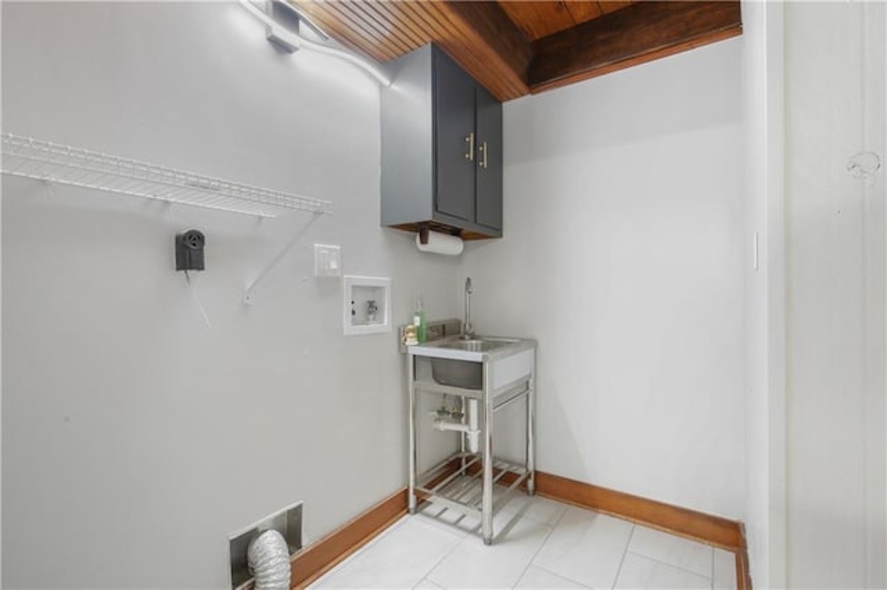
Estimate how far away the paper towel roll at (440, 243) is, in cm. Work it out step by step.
Edge pixels: (415, 239), (464, 246)
True size ≈ 26.4 cm
Size in pixels = √((464 - 415)² + (246 - 239)²) = 49 px
Focal length ≈ 370 px
Depth = focal length × true size / size in pixels = 370 × 26.4 / 49 = 199.3 cm
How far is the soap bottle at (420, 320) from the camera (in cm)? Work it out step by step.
Edge pixels: (417, 299), (425, 342)
True size ≈ 22.7 cm
Size in pixels = √((425 - 417)² + (342 - 299)²) = 44 px
Depth = focal length × true size / size in pixels = 370 × 22.7 / 44 = 190.9 cm
